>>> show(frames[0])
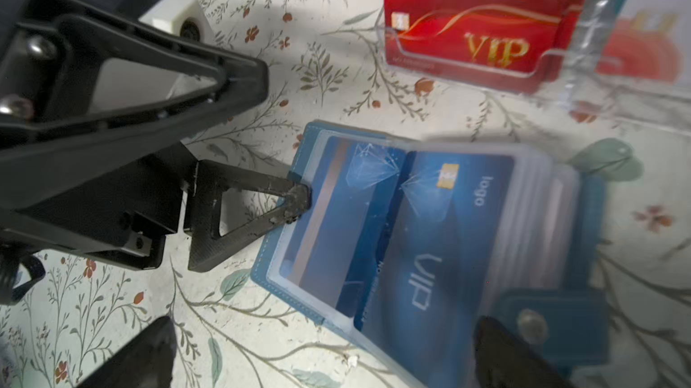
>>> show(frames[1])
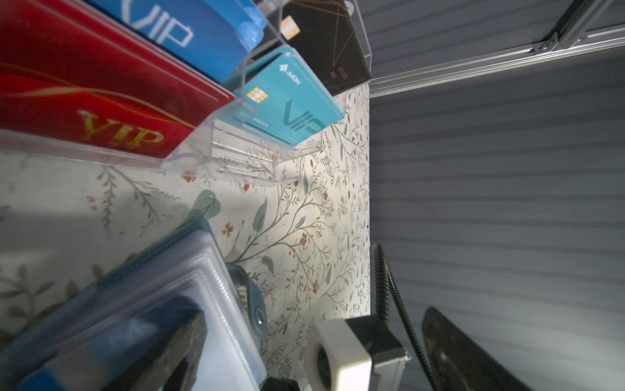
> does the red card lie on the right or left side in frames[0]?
right
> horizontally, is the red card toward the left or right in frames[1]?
left
